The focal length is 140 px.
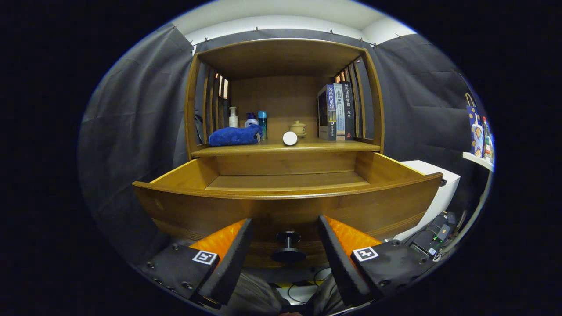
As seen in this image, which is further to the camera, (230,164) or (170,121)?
(170,121)

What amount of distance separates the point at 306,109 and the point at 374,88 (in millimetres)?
366

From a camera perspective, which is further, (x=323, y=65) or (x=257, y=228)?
(x=323, y=65)

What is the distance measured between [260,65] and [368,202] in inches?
25.41

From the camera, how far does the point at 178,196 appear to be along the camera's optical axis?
143mm

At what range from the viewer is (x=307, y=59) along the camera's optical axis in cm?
40.9

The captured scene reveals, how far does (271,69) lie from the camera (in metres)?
0.511

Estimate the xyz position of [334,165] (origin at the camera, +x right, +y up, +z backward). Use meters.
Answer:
(0.184, -0.006, -0.519)

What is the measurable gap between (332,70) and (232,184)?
2.262 ft

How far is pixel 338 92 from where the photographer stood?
1.519ft

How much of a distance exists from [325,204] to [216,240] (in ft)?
0.378

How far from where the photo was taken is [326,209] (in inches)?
5.75

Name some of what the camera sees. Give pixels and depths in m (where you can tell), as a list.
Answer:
- blue cloth (235, 135): 0.471 m
- small lidded ceramic pot (298, 128): 0.601 m
- blue-capped bottle (250, 119): 0.628 m
- white pump bottle (233, 117): 0.603 m
- dark drawer knob (287, 248)
- countertop (285, 148)

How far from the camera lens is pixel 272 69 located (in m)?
0.511

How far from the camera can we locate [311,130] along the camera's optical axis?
0.672m

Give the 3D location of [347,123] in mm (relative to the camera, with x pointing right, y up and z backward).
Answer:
(239, 179, -502)

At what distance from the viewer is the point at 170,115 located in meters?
0.782

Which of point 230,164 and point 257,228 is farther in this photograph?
point 230,164
